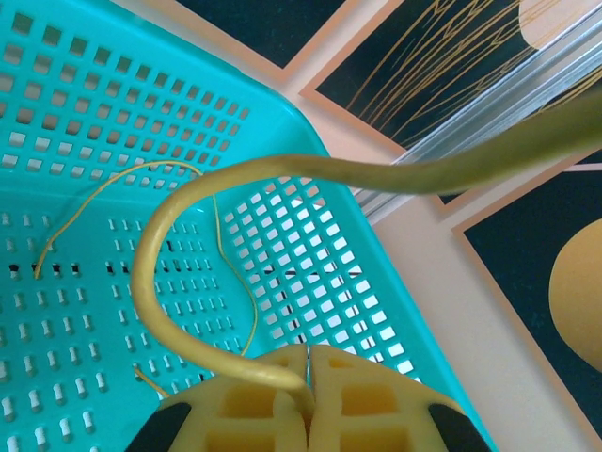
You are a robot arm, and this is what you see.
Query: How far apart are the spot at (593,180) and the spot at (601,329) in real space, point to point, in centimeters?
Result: The distance is about 15.8 centimeters.
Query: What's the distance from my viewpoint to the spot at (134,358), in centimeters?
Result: 19.4 centimeters.
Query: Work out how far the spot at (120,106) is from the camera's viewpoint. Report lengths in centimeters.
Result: 20.0 centimeters from the camera.
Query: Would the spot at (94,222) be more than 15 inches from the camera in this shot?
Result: Nope.
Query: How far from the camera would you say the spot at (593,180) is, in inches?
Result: Estimated at 15.7 inches.
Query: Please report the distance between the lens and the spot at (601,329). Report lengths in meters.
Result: That's 0.384 meters.
